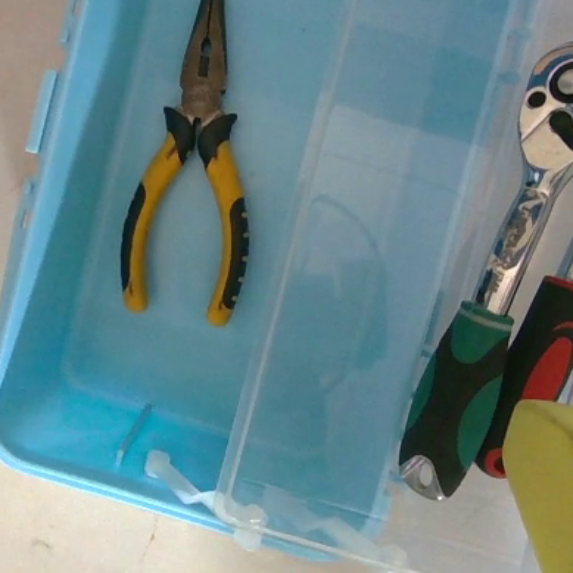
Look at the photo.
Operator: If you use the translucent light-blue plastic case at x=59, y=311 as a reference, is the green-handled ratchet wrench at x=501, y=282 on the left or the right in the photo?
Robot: Right
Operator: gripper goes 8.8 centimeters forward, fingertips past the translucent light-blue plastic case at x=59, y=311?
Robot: No
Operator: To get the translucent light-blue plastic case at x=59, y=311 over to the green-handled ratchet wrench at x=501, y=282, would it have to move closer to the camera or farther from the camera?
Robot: Closer
